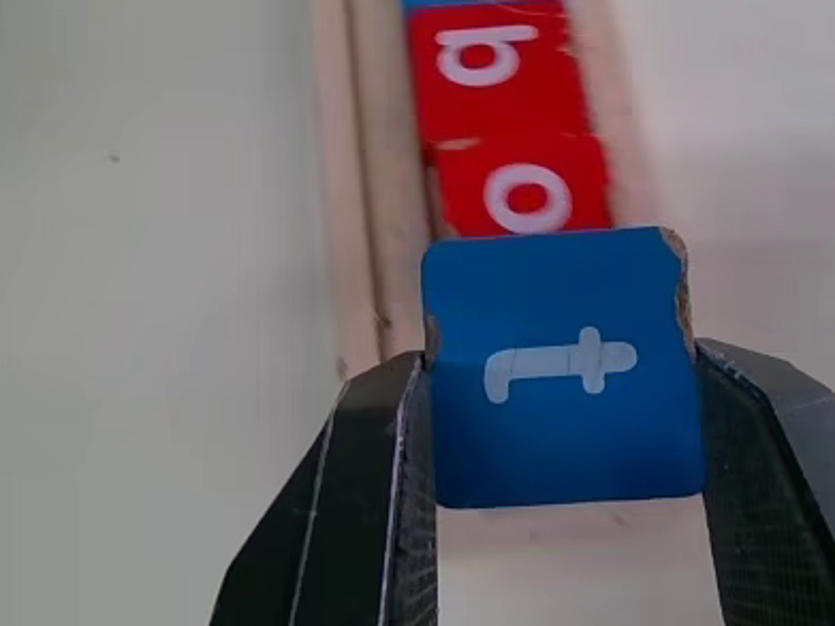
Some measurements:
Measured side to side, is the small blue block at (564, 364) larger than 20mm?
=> yes
